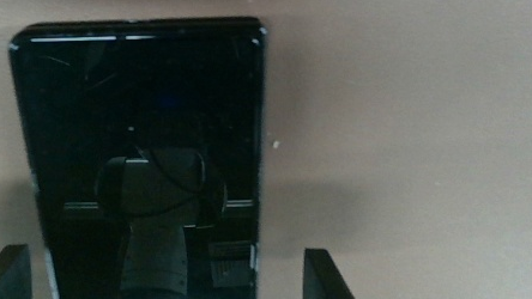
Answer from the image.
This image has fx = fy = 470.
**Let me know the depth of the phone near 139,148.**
It's about 13.7 cm away.

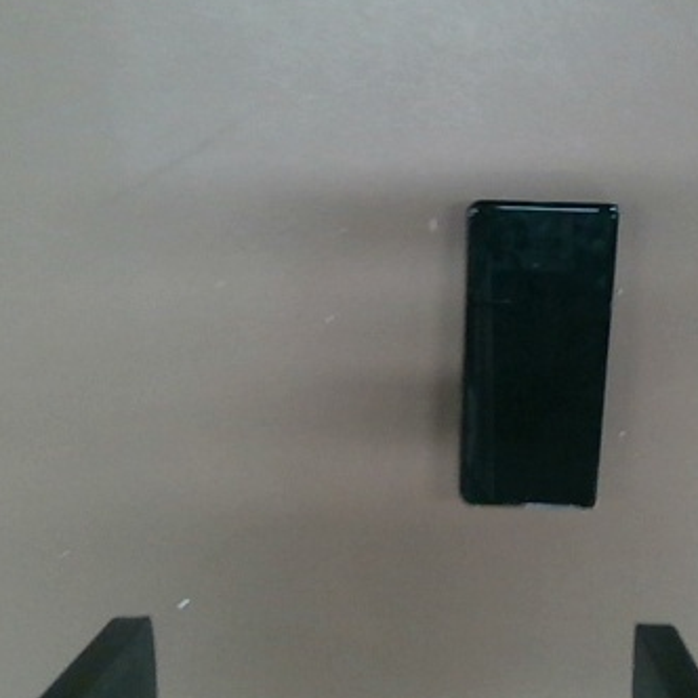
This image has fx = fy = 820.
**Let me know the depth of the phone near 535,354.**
It's about 39.8 cm away.

